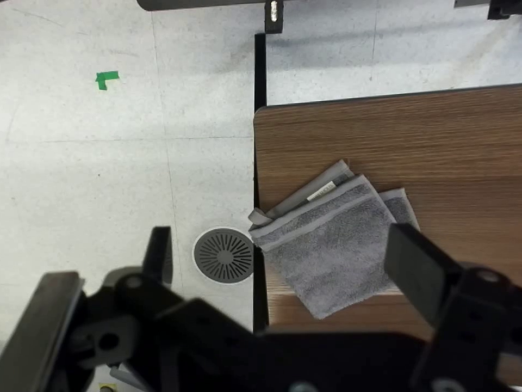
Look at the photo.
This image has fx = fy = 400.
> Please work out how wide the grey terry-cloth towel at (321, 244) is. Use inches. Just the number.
7.1
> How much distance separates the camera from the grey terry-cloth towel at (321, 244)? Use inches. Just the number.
22.3
